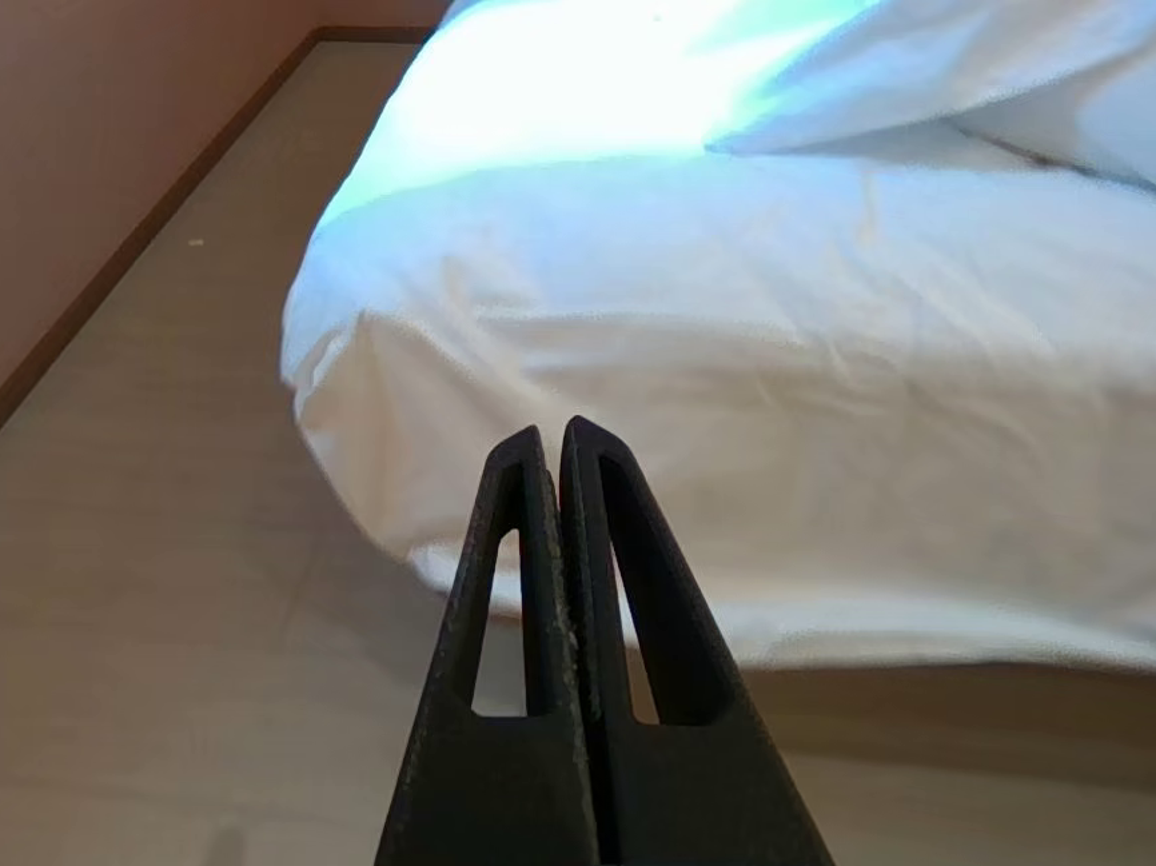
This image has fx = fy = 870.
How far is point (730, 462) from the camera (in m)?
0.587
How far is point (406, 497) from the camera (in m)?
0.660
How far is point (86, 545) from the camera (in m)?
1.145
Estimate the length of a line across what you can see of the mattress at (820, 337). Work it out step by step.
Real size ≈ 38.1 cm
Edges: (792, 664), (838, 144)
Apparent size = √((838 - 792)² + (664 - 144)²) = 522 px
